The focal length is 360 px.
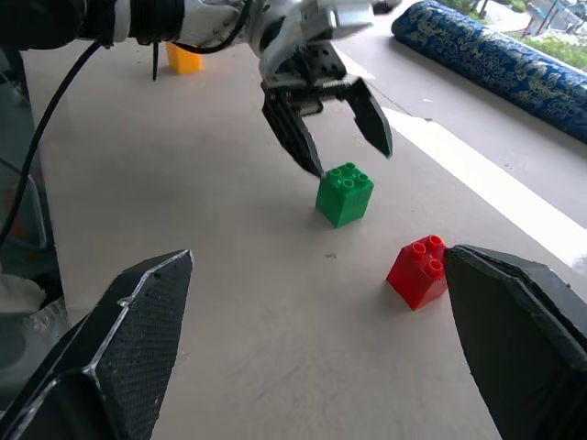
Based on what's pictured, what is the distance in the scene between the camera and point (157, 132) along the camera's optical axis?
0.367 m

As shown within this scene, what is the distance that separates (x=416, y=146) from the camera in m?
0.406

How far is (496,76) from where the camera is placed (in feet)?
1.742

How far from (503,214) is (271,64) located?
0.249 m

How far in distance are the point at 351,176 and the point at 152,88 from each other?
0.278 m

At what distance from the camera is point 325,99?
0.978ft

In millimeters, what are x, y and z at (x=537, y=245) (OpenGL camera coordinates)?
(213, -21, -307)

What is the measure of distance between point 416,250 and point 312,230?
88mm

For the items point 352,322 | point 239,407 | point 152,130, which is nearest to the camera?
point 239,407

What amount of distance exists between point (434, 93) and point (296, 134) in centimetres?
33.3

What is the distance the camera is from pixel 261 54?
0.293m

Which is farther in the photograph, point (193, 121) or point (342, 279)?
point (193, 121)

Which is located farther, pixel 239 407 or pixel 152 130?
pixel 152 130

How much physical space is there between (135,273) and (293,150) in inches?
8.33

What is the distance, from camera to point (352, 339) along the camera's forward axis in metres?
0.231

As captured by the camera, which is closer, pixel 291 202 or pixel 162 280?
pixel 162 280

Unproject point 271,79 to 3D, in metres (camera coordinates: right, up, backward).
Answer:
(-0.013, 0.106, -0.270)

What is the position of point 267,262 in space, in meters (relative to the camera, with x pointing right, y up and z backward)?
(-0.016, -0.031, -0.268)

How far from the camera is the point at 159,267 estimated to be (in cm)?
8.1

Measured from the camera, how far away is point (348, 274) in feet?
0.878

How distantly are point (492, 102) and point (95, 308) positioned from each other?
585 mm

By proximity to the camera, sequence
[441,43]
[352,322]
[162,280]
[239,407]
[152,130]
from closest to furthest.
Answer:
[162,280] < [239,407] < [352,322] < [152,130] < [441,43]

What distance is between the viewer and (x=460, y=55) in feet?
1.850
